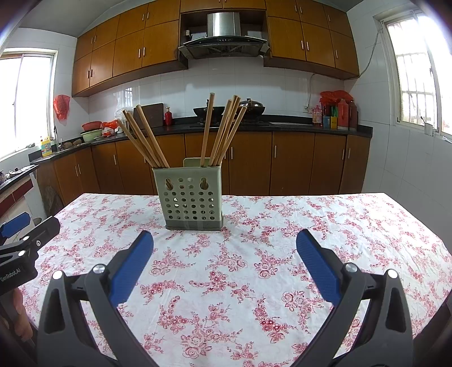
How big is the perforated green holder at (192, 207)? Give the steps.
True span ≈ 15.1 cm
Edge pixels: (186, 158), (188, 229)
Span in pixels = √((188 - 186)² + (229 - 158)²) = 71 px
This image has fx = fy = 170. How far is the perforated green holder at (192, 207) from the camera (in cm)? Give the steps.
Depth = focal length · true span / span in pixels = 170 · 15.1 / 71 = 36.2 cm
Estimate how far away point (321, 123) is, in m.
1.704
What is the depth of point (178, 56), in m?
1.303
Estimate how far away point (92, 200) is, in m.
0.470
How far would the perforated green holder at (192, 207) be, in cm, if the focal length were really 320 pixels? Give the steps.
Depth = focal length · true span / span in pixels = 320 · 15.1 / 71 = 68.1 cm
